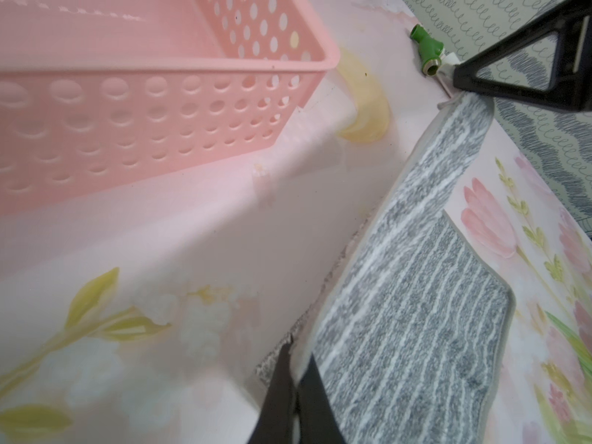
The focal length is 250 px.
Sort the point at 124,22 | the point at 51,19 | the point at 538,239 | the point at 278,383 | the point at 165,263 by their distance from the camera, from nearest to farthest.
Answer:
1. the point at 278,383
2. the point at 165,263
3. the point at 51,19
4. the point at 124,22
5. the point at 538,239

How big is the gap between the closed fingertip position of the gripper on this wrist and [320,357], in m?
0.062

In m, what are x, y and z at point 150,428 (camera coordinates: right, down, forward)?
(-0.067, 0.089, 0.117)

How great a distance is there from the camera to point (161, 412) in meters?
0.121

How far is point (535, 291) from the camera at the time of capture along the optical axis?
0.297 meters

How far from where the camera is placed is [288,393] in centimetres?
7.1

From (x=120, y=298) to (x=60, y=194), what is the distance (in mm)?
59

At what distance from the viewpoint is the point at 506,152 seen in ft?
1.368

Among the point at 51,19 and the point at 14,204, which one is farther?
the point at 51,19

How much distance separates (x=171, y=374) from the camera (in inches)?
5.01

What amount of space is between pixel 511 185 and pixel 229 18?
435mm

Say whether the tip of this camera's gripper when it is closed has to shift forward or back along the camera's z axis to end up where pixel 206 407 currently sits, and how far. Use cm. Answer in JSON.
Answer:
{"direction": "forward", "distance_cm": 3.2}

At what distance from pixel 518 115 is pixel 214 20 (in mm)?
577

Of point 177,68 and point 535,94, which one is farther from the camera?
point 535,94

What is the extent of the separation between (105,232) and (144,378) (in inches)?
2.92

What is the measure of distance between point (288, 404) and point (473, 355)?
22.2 centimetres

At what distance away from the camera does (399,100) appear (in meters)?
0.327

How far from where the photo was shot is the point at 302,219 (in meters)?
0.193

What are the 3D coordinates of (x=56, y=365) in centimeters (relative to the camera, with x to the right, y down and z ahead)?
(-10.6, 5.9, 11.2)

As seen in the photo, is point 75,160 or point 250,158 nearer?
point 75,160

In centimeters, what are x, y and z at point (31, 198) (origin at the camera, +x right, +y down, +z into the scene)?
(-12.9, -1.1, 12.2)

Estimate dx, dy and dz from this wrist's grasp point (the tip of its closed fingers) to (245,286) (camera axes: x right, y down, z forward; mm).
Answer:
(-32, -11, 61)

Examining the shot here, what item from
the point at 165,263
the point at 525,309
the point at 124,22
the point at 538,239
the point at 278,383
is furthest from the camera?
the point at 538,239

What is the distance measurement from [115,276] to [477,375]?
0.272m

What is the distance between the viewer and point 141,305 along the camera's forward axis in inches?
5.20

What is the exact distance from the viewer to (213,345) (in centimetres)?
13.9

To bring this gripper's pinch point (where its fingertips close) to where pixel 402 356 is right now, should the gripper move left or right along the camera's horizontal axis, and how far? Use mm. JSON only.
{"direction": "right", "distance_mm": 76}
